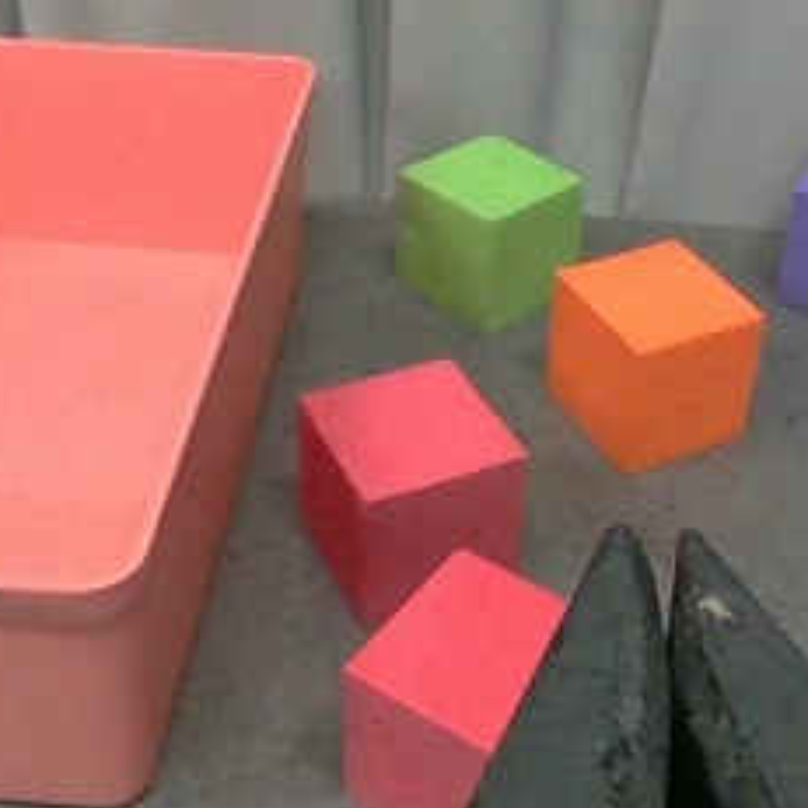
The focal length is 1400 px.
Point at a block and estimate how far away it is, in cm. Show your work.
Pixel: (652, 358)
Edge pixels: (623, 254), (689, 453)
Apparent size = sqrt((689 - 623)^2 + (453 - 254)^2) = 210 px
Real size: about 8.5 cm
Distance from the camera = focal length * real size / apparent size = 1400 * 8.5 / 210 = 56.7 cm
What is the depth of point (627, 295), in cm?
55.1
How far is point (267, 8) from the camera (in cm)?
67.4
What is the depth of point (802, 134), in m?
0.700
